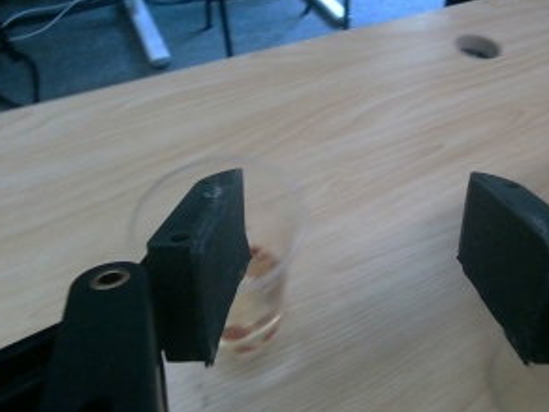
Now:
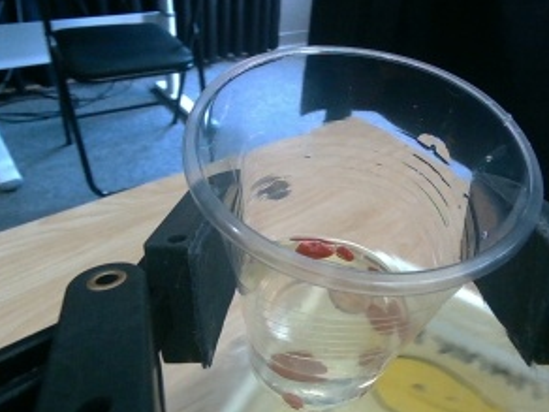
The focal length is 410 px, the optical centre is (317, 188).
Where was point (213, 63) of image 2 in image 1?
out of view
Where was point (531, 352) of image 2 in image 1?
on the gripper
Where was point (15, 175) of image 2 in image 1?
[165, 54]
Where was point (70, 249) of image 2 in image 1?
[284, 81]
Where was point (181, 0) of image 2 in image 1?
out of view
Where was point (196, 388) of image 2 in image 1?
[436, 222]
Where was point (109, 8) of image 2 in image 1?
out of view
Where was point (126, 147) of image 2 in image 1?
[261, 34]
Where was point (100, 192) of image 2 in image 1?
hidden
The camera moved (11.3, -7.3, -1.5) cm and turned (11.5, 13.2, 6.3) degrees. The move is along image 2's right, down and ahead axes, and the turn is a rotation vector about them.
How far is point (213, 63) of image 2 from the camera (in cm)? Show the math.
Same point in image 1: out of view, so can't triangulate
Estimated depth ~ 234.7 cm
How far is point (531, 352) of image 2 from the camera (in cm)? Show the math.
Same point in image 1: it moves with the camera, so can't triangulate
Estimated depth ~ 8.1 cm
